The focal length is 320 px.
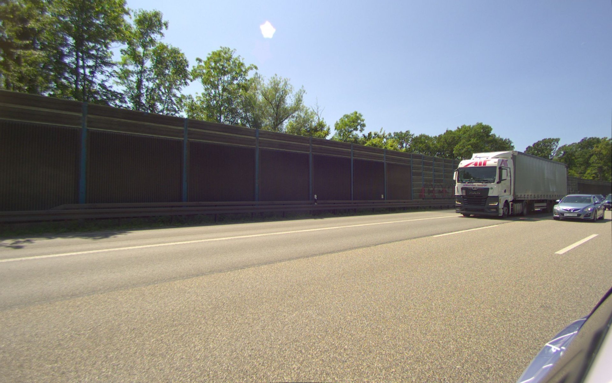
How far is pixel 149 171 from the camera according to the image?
13.9m

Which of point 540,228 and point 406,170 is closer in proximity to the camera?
point 540,228

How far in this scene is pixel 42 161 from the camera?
11606mm

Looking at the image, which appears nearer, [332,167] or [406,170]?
[332,167]

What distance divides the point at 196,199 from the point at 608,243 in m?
15.3

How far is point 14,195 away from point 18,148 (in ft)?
5.19

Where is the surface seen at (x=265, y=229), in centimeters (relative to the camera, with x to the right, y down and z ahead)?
(-139, 152, 1194)

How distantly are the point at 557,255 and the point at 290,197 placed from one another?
13.4 m

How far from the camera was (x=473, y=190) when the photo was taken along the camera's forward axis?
18812mm

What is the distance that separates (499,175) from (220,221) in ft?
50.5

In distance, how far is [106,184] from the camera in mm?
12880

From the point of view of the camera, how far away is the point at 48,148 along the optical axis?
38.5 feet

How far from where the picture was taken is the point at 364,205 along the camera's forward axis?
846 inches

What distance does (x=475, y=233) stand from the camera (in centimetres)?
1139

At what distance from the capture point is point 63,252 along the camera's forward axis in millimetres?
7422

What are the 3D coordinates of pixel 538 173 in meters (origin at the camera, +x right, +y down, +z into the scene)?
(16.65, -0.97, 22.25)

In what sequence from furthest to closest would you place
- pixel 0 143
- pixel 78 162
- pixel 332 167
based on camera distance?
pixel 332 167, pixel 78 162, pixel 0 143

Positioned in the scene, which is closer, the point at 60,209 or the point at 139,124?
the point at 60,209

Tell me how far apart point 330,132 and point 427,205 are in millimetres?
11372

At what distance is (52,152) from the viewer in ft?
38.7

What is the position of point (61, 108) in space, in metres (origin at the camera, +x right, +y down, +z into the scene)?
(-9.21, -2.93, 12.10)

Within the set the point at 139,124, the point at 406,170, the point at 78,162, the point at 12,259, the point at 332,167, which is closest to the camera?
the point at 12,259

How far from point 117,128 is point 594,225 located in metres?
21.3
